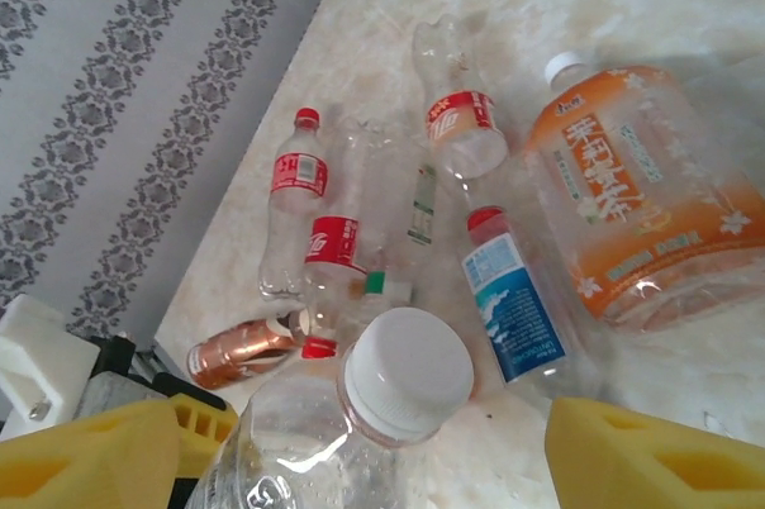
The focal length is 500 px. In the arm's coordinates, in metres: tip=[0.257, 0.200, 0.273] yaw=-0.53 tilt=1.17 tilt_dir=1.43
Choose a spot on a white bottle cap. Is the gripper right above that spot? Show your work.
White bottle cap: at (569, 58)
Spot straight below the gripper: (695, 502)
Gap right in the picture ≈ 0.022 m (as if seen from straight overhead; perspective puts the point's pixel left of the landing spot)
Gap up in the picture ≈ 0.281 m
Picture right, in the arm's axes = (cos(yaw), sin(yaw)) = (cos(-0.53), sin(-0.53)) = (0.863, -0.506)
Picture up, in the arm's axes = (-sin(yaw), cos(yaw)) = (0.506, 0.863)
Move = gap right × picture right + gap up × picture up = 0.022 × (0.863, -0.506) + 0.281 × (0.506, 0.863) = (0.161, 0.231) m
Goal = tip + move = (0.257, 0.200) + (0.161, 0.231) = (0.418, 0.431) m
Length of the move = √(0.161² + 0.231²) = 0.282 m
Lined up (within 0.02 m)? 0.282 ≥ 0.02, so no
